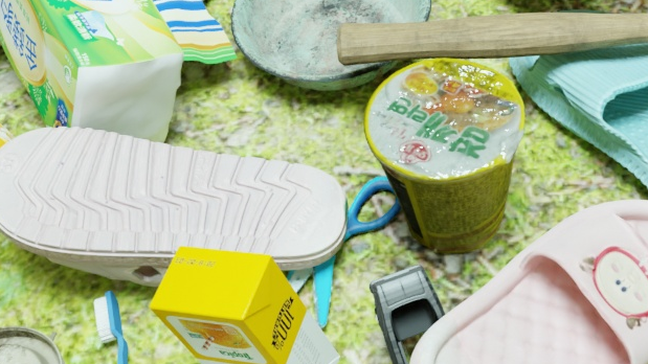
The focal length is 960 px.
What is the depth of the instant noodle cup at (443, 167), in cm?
62.5
